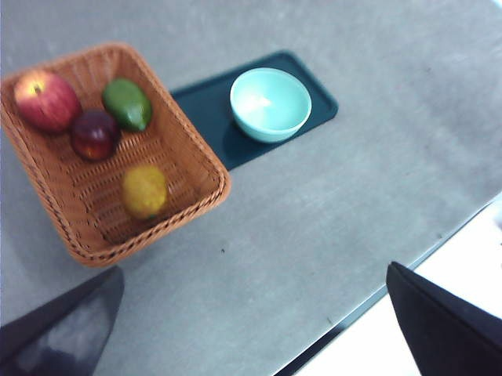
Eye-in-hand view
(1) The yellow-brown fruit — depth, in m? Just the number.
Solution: 0.419
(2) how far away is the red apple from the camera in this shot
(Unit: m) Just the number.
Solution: 0.431
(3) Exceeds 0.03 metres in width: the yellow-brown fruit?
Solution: yes
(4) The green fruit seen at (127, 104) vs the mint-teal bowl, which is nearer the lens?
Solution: green fruit
